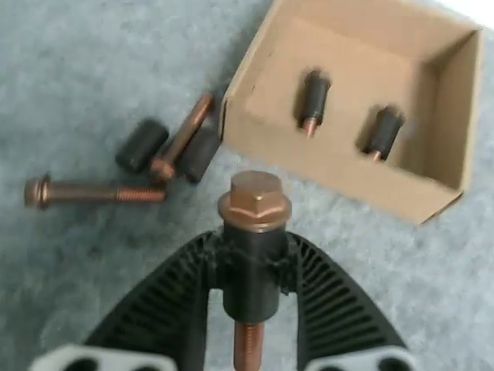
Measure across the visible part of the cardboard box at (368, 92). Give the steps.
Actual size ≈ 15.1 cm
Endpoints: (251, 43), (473, 137)
Size in the image = √((473 - 251)² + (137 - 43)²) = 241 px
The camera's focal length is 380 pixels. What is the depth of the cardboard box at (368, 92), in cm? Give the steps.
Distance = focal length × actual size / size in the image = 380 × 15.1 / 241 = 23.8 cm
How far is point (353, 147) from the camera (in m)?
0.282
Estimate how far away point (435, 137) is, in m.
0.289
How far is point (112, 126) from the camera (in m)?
0.254
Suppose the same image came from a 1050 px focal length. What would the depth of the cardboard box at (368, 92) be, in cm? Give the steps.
Distance = focal length × actual size / size in the image = 1050 × 15.1 / 241 = 65.8 cm
